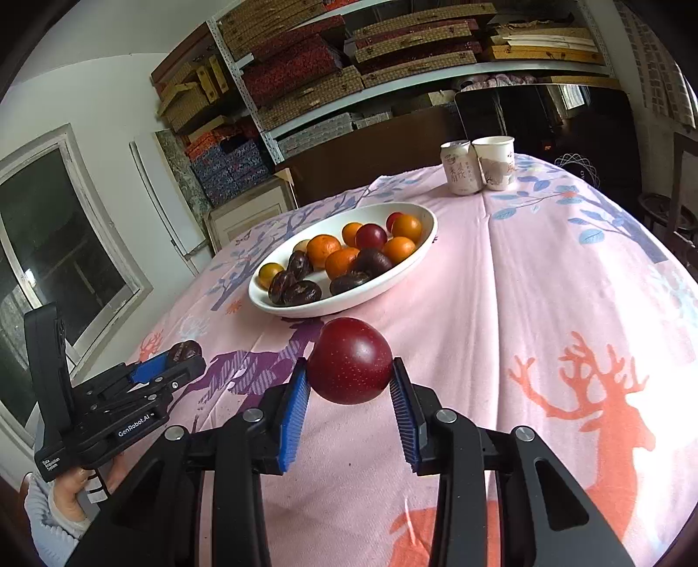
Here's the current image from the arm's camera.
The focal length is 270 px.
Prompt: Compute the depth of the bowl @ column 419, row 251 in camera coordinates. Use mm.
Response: 249mm.

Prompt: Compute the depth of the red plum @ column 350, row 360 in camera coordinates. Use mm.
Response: 104mm.

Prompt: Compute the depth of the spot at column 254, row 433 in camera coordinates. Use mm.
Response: 70mm.

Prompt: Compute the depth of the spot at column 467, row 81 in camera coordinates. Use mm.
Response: 843mm.

